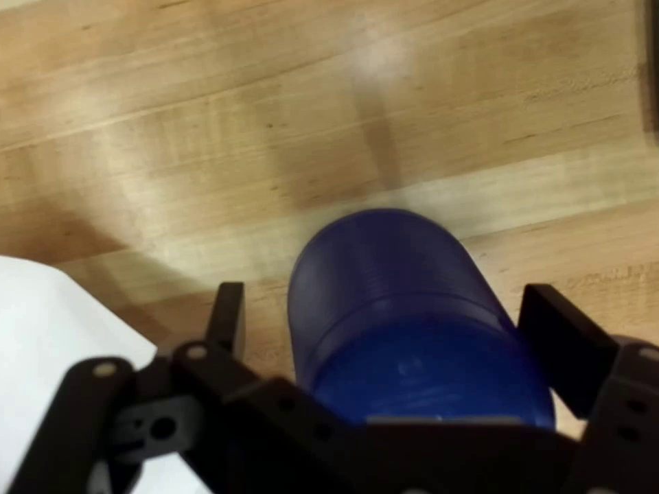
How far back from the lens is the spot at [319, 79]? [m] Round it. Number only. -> 0.20
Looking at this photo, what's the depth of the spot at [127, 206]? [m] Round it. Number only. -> 0.21
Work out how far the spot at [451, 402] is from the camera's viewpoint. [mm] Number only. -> 131
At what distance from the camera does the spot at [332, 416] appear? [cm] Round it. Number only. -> 9
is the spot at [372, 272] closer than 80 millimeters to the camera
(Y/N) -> N
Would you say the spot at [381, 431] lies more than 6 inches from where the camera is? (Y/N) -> N
